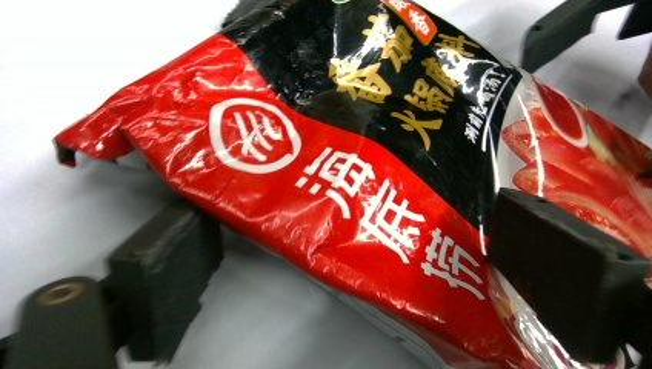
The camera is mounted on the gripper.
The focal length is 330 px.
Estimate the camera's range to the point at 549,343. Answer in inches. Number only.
2.9
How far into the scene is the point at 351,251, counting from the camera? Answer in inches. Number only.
3.2
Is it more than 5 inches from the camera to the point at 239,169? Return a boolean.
false
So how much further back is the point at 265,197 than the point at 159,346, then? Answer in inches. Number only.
0.8
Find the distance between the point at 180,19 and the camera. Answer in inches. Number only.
5.7
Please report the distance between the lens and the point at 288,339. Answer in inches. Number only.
3.8
